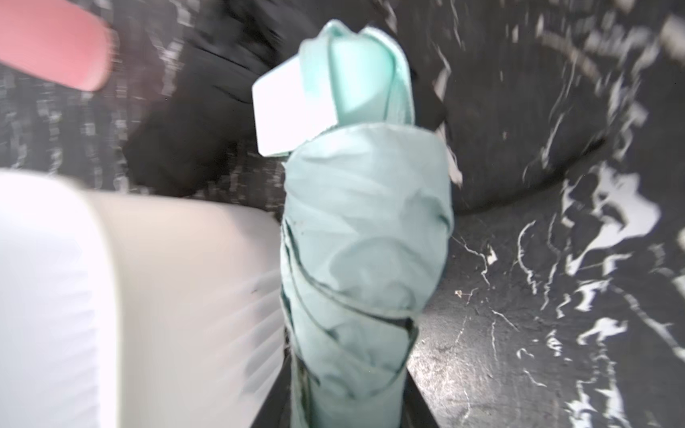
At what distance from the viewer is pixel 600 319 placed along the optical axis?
0.494ft

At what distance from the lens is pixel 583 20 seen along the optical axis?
0.148 m

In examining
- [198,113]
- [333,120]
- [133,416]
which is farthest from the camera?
[198,113]

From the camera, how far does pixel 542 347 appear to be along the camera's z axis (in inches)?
6.39

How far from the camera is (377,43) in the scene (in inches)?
2.67

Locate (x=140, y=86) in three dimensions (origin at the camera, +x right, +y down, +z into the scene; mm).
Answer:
(-227, -134, 306)

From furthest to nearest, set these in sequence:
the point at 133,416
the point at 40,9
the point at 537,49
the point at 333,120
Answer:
the point at 40,9 > the point at 537,49 > the point at 133,416 > the point at 333,120

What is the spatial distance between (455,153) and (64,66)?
41.5cm

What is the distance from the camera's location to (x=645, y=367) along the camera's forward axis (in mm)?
144

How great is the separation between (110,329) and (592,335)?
0.772 feet

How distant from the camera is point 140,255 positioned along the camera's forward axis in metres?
0.112

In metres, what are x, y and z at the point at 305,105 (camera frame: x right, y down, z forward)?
(-0.009, -0.026, 0.069)

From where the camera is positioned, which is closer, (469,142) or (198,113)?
(469,142)

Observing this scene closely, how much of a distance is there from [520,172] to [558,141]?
0.024 m

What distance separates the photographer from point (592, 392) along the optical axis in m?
0.153

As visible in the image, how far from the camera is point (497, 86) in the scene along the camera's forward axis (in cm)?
16.6

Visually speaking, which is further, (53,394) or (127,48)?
(127,48)

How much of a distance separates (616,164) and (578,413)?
5.32 inches

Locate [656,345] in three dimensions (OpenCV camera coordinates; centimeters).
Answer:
(16.8, 6.5, 14.2)

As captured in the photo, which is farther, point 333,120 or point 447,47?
point 447,47

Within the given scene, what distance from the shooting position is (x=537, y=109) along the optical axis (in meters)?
0.158

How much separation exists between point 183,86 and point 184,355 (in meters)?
0.171

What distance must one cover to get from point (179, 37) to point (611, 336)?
413 mm
